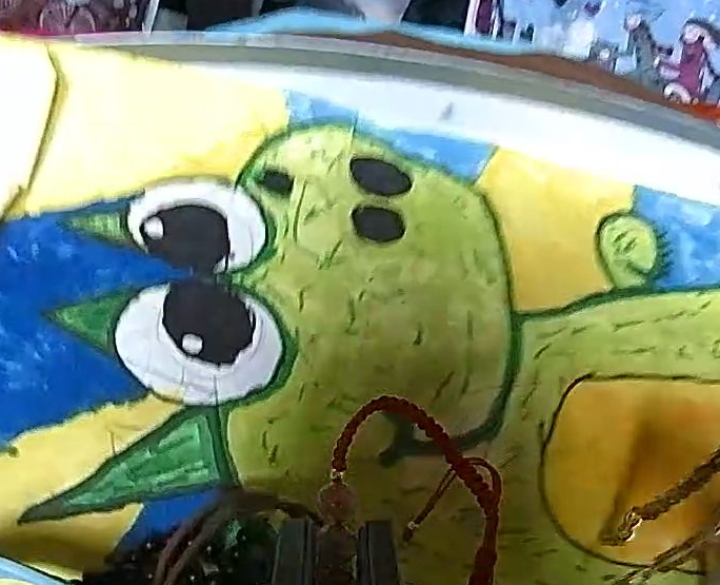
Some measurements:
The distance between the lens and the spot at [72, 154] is 22.3 cm.
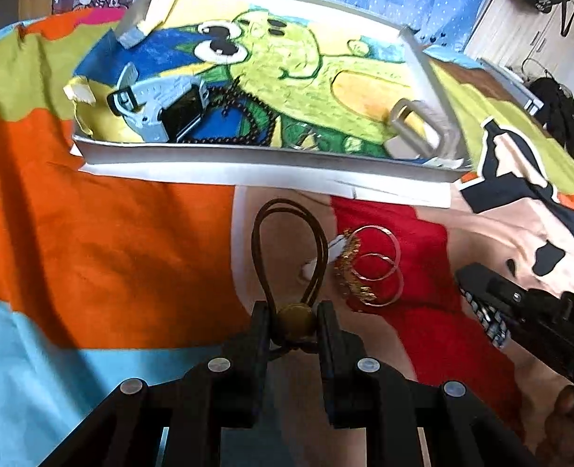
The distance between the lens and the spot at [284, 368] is 13.3 cm.
